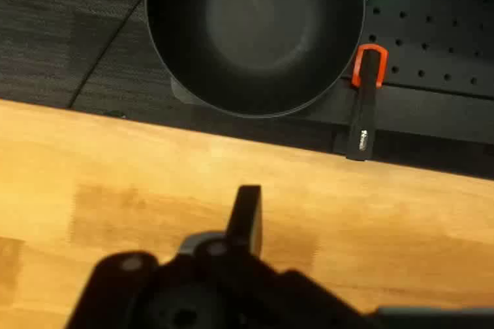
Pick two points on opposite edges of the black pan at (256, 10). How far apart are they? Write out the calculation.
Physical span ≈ 19.2 cm
Edge pixels: (147, 15), (365, 15)
Span in the image = 365 − 147 = 218 px
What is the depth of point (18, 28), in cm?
141.5
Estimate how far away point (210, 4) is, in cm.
48.4
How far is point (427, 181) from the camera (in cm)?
53.9
